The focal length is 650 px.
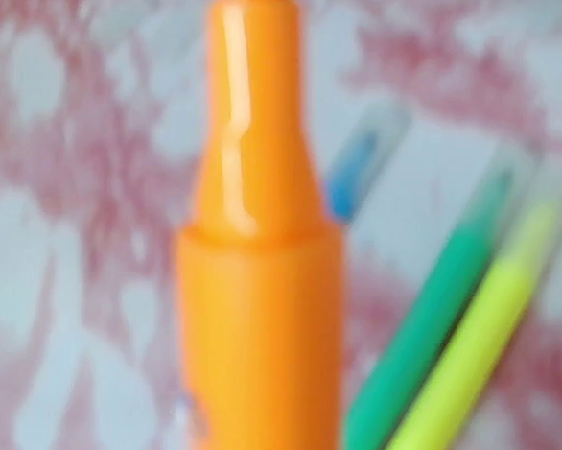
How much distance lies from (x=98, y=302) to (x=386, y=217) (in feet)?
0.401

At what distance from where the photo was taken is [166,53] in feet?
0.994

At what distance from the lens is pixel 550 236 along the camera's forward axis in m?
0.194

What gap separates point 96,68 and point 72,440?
0.619 ft

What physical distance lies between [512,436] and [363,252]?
0.081 m

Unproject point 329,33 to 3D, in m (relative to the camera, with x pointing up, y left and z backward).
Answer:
(0.083, -0.021, -0.269)

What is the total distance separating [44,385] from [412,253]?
0.521ft

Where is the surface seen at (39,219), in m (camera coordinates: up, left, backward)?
(0.003, 0.114, -0.290)

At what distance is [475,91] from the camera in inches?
9.06

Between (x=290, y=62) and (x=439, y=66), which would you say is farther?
(x=439, y=66)

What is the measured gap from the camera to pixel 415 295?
0.208 m

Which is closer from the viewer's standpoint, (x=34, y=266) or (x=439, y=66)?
(x=439, y=66)

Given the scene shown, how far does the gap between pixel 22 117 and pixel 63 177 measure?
63 millimetres

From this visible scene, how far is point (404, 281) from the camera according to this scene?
211mm

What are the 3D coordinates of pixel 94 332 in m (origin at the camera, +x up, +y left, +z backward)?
(-0.043, 0.076, -0.251)

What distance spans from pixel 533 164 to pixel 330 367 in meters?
0.180

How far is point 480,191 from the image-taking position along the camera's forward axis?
0.213m

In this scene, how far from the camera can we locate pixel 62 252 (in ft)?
0.908

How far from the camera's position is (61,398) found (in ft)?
0.803

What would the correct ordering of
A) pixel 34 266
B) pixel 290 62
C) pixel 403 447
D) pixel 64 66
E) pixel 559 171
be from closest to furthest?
pixel 290 62 → pixel 403 447 → pixel 559 171 → pixel 34 266 → pixel 64 66

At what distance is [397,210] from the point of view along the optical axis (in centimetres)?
22.3

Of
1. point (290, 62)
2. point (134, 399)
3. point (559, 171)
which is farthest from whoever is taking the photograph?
point (134, 399)
